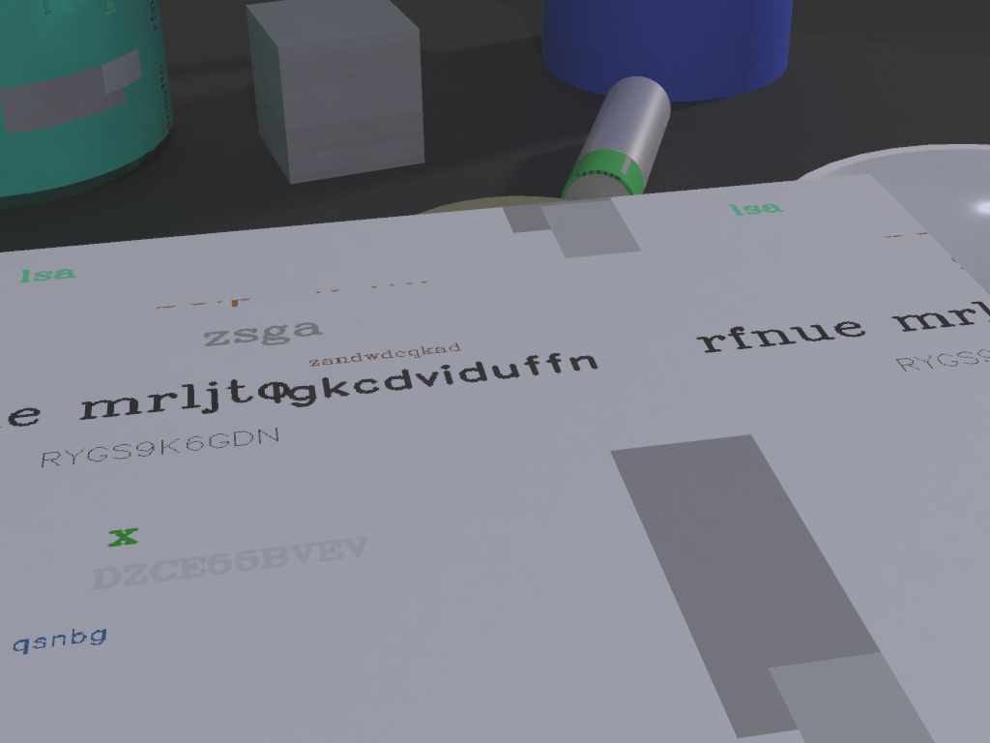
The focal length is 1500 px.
how far is it the battery at x=621, y=142 to the block at x=336, y=86
Answer in a sentence.
Taking depth into account, the battery at x=621, y=142 and the block at x=336, y=86 are 0.075 metres apart.
Going by depth from the camera, is the battery at x=621, y=142 the nearer one relative to pixel x=748, y=719? Answer yes or no.
No
Report the depth value at the block at x=336, y=86. Answer in a sentence.
The distance between the lens and the block at x=336, y=86 is 0.386 metres.
Could you estimate how far pixel x=591, y=478 is from the camera? Answer in a sentence.
Looking through the camera, pixel x=591, y=478 is about 0.173 metres away.
Which is nearer to us in this shot, pixel x=131, y=184 or pixel x=519, y=229? Answer in a sentence.
Depth-wise, of pixel x=131, y=184 and pixel x=519, y=229, the nearer is pixel x=519, y=229.
Camera-to-pixel x=568, y=551 range? Answer in a sentence.
The scene depth at pixel x=568, y=551 is 0.162 metres.
